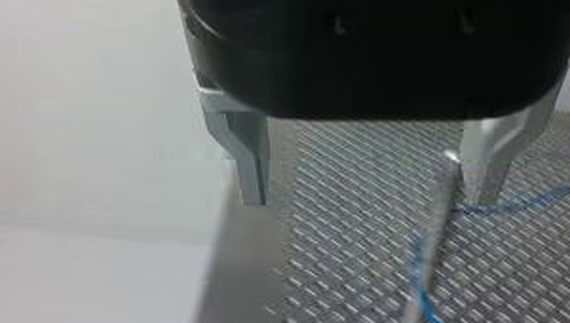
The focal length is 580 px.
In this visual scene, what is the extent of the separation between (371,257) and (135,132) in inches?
33.43

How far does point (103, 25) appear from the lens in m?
1.15

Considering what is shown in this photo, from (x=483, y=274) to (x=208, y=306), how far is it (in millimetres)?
216

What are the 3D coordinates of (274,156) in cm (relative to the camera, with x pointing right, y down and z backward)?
(-1.0, -0.5, -57.4)

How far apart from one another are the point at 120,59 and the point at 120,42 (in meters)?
0.03

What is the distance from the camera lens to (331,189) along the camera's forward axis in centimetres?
53.3

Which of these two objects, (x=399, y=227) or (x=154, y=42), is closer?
(x=399, y=227)

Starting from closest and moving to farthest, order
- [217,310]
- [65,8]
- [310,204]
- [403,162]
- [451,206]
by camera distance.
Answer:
[451,206] → [217,310] → [310,204] → [403,162] → [65,8]

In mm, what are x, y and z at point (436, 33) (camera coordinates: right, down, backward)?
(21, -18, -80)

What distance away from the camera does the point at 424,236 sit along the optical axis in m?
0.48

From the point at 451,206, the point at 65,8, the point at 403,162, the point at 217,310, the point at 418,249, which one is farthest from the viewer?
the point at 65,8

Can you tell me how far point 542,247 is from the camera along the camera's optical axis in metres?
0.49

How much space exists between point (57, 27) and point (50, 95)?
13.9 centimetres

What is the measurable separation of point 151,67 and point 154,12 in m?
0.11

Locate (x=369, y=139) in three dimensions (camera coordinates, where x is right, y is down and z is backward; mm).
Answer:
(93, -24, -630)

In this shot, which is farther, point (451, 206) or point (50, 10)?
point (50, 10)

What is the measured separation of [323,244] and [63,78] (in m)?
0.90

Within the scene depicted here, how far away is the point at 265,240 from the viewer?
458 mm

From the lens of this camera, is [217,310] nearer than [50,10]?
Yes

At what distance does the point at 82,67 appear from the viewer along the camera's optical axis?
1.18 metres

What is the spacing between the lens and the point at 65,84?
3.908 ft

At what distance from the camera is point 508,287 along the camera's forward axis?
17.18 inches

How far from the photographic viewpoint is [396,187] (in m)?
0.55
